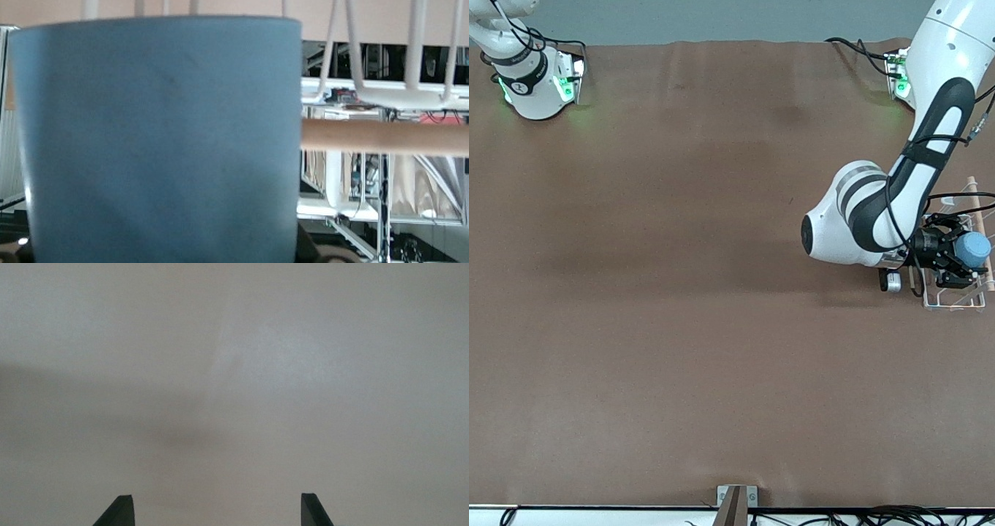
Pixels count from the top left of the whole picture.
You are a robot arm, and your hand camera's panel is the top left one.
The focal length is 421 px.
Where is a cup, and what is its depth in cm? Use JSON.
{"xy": [161, 164], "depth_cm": 9.2}
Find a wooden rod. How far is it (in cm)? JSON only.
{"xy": [421, 138], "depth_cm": 17.1}
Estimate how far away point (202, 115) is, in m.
0.092
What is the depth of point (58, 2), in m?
0.651
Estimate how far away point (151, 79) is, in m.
0.090
